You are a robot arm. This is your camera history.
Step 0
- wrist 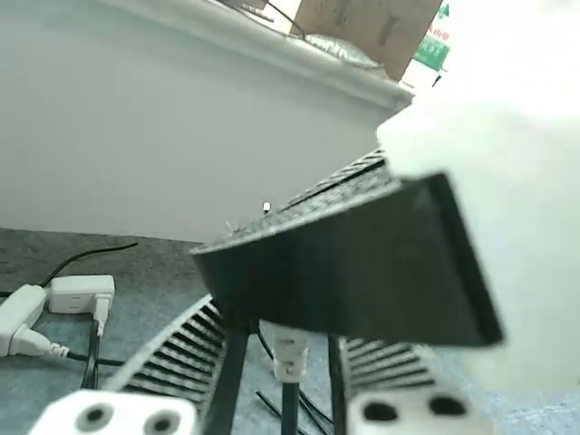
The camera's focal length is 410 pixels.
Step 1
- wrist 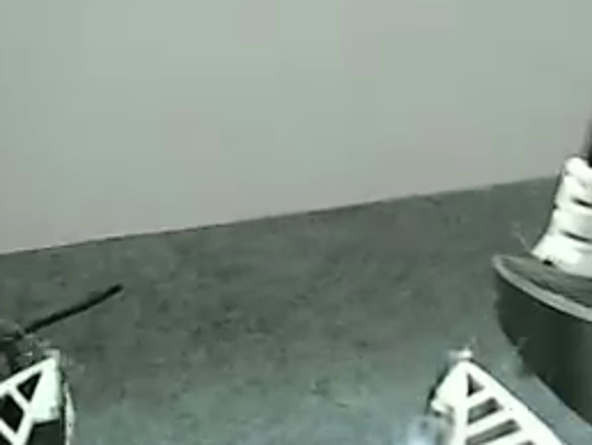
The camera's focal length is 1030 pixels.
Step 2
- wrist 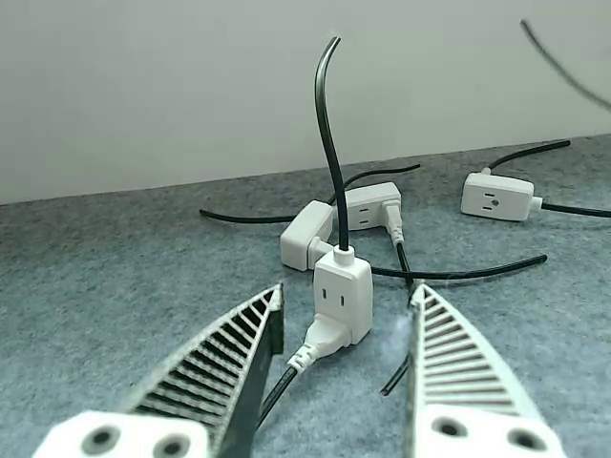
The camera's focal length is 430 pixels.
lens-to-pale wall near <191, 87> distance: 0.403 meters
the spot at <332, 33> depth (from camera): 0.386 meters
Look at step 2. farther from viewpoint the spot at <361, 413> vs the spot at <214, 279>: the spot at <214, 279>
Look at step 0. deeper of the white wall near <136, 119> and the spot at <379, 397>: the white wall near <136, 119>
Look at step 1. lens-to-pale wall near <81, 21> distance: 0.442 meters
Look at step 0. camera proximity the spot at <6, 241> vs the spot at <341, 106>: the spot at <6, 241>
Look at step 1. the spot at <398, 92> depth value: 0.543 meters
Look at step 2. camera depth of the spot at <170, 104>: 0.410 meters
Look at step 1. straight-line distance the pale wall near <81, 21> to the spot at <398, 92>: 0.176 meters
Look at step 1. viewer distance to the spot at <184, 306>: 0.517 meters
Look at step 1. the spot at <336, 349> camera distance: 0.515 meters
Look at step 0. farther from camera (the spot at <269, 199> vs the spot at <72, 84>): the spot at <269, 199>
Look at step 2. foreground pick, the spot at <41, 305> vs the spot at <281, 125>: the spot at <41, 305>
